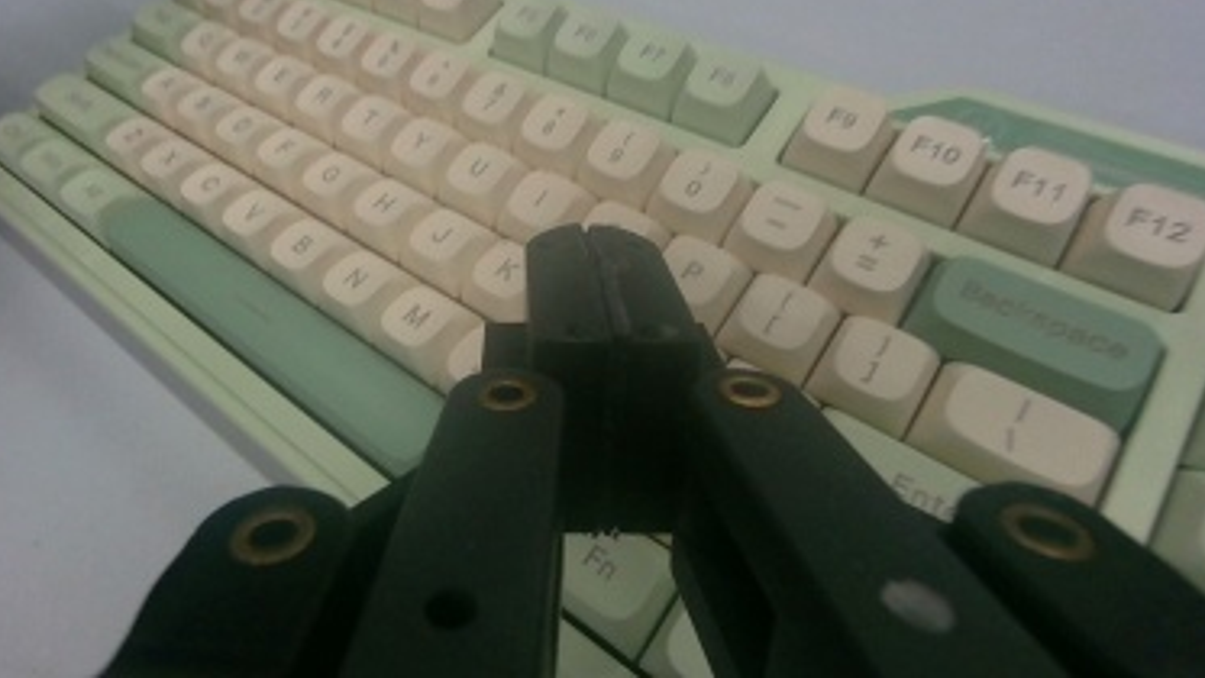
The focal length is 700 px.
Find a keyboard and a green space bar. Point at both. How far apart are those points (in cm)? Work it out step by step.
Keyboard: at (292, 166), depth ≈ 17.3 cm
Green space bar: at (363, 395), depth ≈ 13.7 cm
Difference across the image ≈ 5.8 cm
Depth difference = 17.3 − 13.7 = 3.6 cm
Total distance = √(difference across the image² + depth difference²) = √(5.8² + 3.6²) = 6.8 cm
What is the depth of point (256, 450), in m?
0.163
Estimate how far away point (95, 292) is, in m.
0.174
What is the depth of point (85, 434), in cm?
17.5
